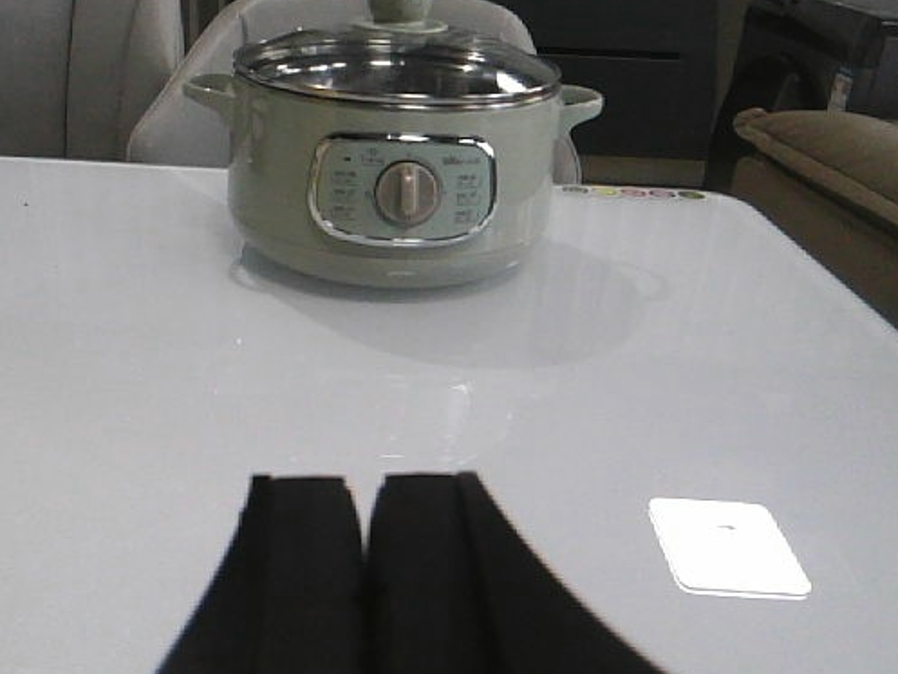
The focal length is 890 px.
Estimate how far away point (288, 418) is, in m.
0.47
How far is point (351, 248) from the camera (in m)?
0.58
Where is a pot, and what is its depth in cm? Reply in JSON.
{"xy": [394, 136], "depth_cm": 55.2}
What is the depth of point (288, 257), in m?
0.61
